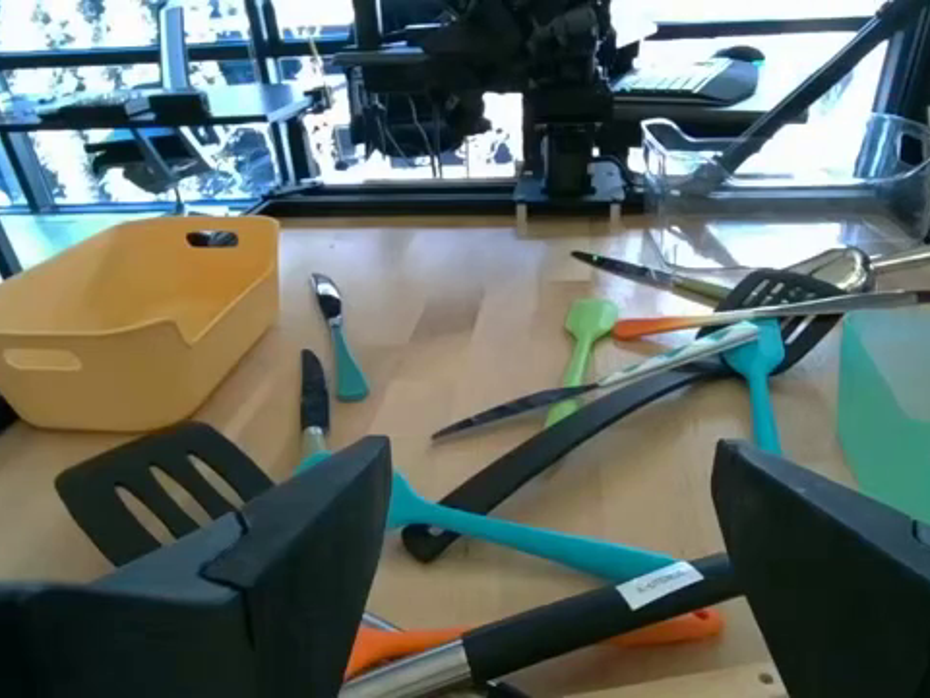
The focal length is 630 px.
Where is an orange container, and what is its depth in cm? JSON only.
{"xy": [109, 336], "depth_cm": 34.7}
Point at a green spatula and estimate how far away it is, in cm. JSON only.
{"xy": [591, 313], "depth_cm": 49.8}
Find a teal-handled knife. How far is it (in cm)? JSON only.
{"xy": [351, 377], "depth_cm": 43.4}
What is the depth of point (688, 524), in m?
0.305
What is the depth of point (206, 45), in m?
3.189
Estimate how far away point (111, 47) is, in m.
3.225
